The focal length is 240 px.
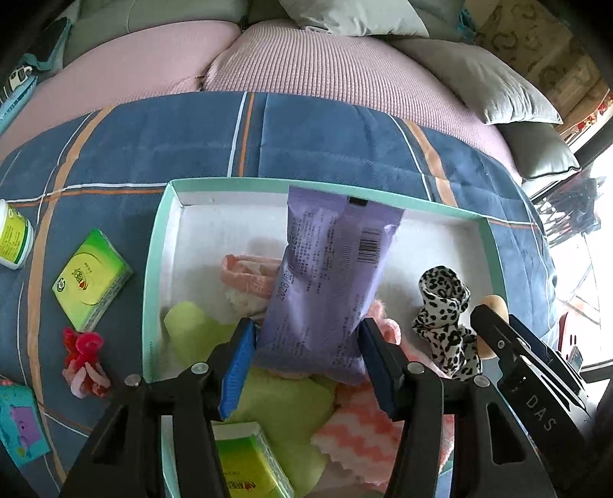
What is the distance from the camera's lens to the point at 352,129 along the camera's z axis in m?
0.227

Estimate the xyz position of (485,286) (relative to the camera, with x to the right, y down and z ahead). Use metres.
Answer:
(0.185, 0.023, 0.189)

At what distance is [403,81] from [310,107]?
261 millimetres

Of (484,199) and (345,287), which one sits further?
(484,199)

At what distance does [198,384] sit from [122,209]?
163 mm

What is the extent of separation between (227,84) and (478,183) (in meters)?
0.386

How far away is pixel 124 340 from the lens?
0.120 metres

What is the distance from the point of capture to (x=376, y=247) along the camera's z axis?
109 mm

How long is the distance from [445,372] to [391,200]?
136mm

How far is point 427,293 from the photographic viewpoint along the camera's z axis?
14.6 centimetres

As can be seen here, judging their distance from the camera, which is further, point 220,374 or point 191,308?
point 191,308

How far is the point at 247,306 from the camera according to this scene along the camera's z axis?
12.4 centimetres

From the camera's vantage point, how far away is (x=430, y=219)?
0.194m

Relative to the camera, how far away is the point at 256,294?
12.2 centimetres

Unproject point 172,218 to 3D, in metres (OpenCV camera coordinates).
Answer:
(-0.091, -0.031, 0.141)

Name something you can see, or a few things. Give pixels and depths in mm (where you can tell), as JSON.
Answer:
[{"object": "white bottle", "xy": [12, 241]}, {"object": "purple soft packet", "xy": [330, 276], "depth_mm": 111}, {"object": "leopard-print scrunchie", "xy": [444, 307], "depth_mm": 136}, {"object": "teal card", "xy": [21, 425]}, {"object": "mint-rimmed white box", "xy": [153, 245], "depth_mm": 118}, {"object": "green tissue pack", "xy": [90, 280]}]

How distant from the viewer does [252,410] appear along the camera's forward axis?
4.63 inches

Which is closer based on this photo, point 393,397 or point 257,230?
point 393,397
